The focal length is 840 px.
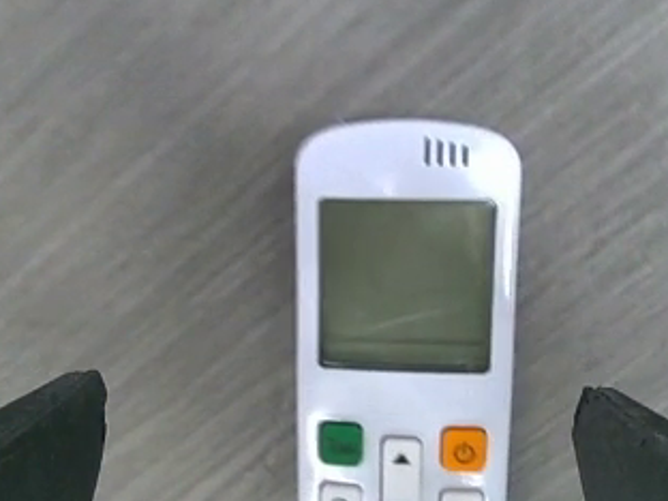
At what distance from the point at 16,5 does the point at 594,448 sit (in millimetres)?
157

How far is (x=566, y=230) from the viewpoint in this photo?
0.188 metres

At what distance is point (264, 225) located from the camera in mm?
196

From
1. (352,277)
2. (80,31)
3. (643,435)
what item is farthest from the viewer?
(80,31)

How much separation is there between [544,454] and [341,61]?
0.338ft

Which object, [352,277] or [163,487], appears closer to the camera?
[352,277]

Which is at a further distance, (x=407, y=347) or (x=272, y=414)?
(x=272, y=414)

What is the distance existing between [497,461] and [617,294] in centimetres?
4.8

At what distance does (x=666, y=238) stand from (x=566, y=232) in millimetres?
22

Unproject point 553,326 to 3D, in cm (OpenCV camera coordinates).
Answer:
(5.1, 1.8, 19.2)

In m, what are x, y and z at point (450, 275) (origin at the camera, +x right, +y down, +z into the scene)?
(0.024, 0.005, 0.172)

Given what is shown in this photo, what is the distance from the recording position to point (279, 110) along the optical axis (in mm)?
192

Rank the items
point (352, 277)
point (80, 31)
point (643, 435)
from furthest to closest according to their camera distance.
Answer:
point (80, 31)
point (352, 277)
point (643, 435)

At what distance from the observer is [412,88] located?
188mm

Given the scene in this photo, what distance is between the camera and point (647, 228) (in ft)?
0.611

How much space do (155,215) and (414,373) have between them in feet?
0.237

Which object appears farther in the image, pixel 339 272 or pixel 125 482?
pixel 125 482

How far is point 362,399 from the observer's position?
0.580 ft

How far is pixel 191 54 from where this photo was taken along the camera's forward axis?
0.192 metres

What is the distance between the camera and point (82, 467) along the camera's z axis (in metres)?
0.139

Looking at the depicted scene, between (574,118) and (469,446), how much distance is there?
7.5cm

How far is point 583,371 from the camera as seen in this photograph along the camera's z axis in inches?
7.58

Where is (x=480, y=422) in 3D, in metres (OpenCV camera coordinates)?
(0.031, 0.036, 0.174)
